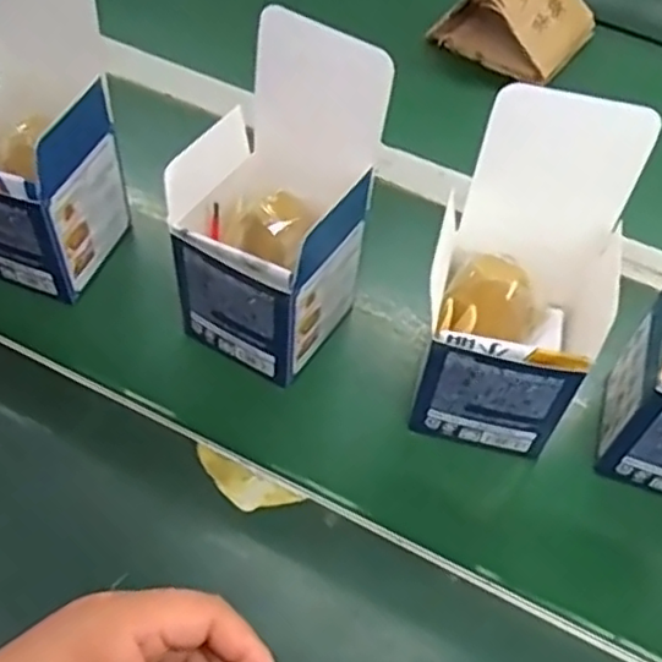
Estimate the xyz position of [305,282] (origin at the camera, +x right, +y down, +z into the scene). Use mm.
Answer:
(-14, -26, 421)

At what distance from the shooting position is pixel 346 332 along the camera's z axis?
536 millimetres

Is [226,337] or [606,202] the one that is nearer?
[606,202]

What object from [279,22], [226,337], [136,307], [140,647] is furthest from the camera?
[136,307]

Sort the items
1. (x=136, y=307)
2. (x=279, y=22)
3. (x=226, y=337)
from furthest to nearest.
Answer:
(x=136, y=307) > (x=226, y=337) > (x=279, y=22)

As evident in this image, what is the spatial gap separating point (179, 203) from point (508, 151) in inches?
7.02

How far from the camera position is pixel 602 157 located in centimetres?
39.8

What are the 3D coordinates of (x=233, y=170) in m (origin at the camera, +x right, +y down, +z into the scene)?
(-0.058, -0.095, 0.470)

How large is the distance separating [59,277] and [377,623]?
286 millimetres

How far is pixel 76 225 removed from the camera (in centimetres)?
48.7

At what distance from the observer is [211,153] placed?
0.446 m

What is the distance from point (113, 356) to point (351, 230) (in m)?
0.220

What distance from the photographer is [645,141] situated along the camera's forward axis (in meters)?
0.390

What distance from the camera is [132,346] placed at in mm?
568

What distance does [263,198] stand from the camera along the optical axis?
47.1cm

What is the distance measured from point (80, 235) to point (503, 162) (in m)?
0.262

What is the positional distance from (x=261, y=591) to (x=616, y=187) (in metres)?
0.282

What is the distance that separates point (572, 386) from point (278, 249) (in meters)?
0.177

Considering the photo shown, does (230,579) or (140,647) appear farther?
(230,579)

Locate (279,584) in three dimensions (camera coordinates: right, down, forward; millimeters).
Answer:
(-28, 138, 416)

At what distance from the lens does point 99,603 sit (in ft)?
1.071

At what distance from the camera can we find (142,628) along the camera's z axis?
1.045 feet

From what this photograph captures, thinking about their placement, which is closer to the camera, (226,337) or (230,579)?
(230,579)
